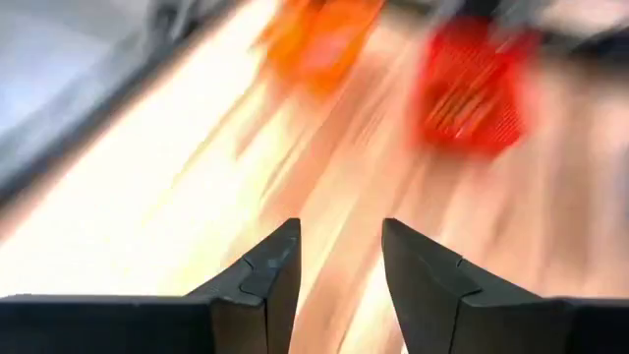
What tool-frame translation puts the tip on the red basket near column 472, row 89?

right by 18.8 centimetres / up by 2.5 centimetres / forward by 32.5 centimetres

